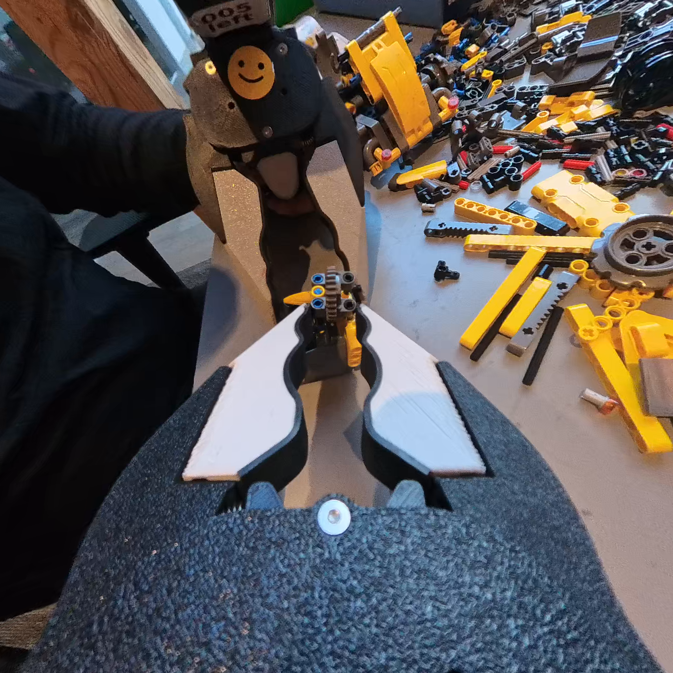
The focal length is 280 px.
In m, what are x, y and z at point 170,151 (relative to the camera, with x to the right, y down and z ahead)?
(-0.168, -0.186, 0.285)

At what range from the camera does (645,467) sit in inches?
4.58

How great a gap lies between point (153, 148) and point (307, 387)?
29.8 centimetres

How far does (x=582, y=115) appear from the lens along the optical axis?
0.20m

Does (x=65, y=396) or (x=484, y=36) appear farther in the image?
(x=484, y=36)

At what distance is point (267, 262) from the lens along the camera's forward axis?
0.18 meters

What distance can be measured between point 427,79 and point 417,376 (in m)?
0.28

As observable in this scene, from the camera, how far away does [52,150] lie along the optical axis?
29.3 centimetres

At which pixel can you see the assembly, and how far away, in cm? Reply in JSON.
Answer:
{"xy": [333, 291], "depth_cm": 13.9}

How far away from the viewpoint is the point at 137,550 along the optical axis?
0.165 feet

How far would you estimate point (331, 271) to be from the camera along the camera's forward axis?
0.14 metres

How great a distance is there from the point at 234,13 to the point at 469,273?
0.18 metres

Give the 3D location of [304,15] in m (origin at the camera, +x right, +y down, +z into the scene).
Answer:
(-0.058, -0.585, 0.515)

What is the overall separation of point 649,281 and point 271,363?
0.563 ft

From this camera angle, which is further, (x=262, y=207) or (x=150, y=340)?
(x=150, y=340)

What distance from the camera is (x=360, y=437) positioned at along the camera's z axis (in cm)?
16.1

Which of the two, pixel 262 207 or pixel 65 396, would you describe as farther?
pixel 65 396

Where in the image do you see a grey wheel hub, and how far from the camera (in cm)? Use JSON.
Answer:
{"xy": [644, 251], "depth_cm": 13.2}

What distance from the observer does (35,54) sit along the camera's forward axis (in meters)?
2.81
